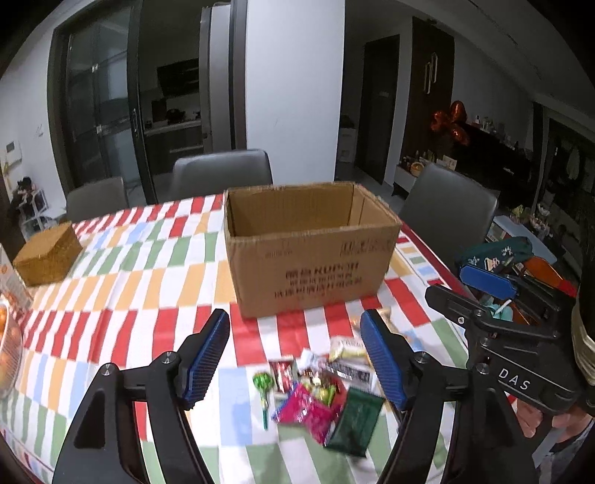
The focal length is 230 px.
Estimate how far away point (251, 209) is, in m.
0.377
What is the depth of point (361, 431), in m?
0.201
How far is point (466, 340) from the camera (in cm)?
29.5
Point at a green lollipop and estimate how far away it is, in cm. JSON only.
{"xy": [263, 380], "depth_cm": 24.4}
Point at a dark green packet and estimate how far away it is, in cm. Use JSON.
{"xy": [350, 437], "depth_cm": 19.5}
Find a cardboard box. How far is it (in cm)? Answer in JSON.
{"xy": [304, 246], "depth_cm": 26.8}
